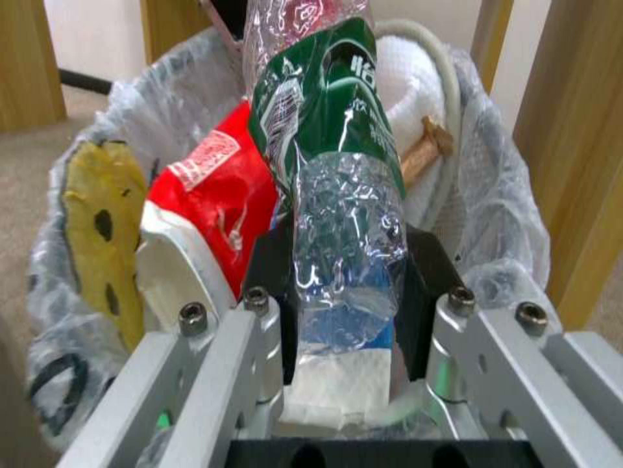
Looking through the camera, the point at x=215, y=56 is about 25.7 cm away.
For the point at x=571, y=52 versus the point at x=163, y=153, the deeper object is the point at x=571, y=52.
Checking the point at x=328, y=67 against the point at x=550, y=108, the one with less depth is the point at x=328, y=67.
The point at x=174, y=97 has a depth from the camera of 24.7 cm.
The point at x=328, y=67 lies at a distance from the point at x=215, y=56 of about 16.7 cm.
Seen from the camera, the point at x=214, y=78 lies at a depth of 26.1 cm.
